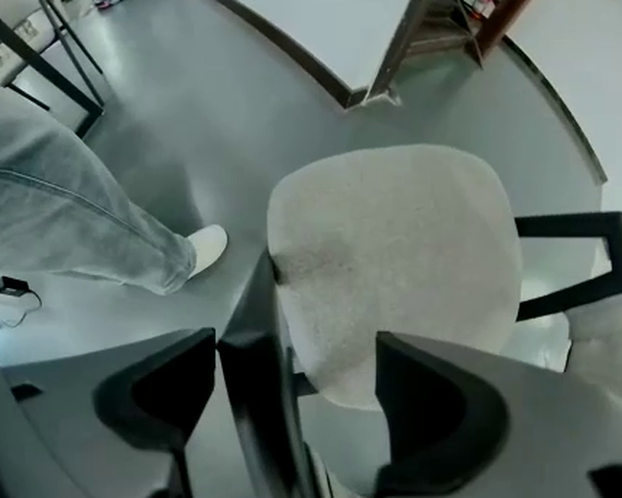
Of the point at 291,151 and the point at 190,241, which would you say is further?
the point at 291,151

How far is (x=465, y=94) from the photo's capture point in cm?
98.0

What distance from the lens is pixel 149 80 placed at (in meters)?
0.703

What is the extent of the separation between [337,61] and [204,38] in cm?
78.9

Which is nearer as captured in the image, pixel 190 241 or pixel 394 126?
pixel 190 241

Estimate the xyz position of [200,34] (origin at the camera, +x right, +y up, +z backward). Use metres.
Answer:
(-0.597, 1.182, -0.778)

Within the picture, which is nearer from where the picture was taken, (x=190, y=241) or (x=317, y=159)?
(x=190, y=241)

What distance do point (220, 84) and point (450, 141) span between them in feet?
3.611

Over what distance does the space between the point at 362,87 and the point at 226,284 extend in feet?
2.970

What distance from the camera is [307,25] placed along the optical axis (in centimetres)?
62.9

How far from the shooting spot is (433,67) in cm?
97.7

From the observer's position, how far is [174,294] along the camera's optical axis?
0.626 m

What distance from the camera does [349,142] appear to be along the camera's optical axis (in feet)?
2.598

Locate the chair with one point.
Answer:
(392,255)

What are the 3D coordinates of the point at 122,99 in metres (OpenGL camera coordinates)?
(-0.890, 0.696, -0.669)

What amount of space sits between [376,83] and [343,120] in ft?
0.729

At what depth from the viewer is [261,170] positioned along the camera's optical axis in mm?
723

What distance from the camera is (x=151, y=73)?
27.94 inches
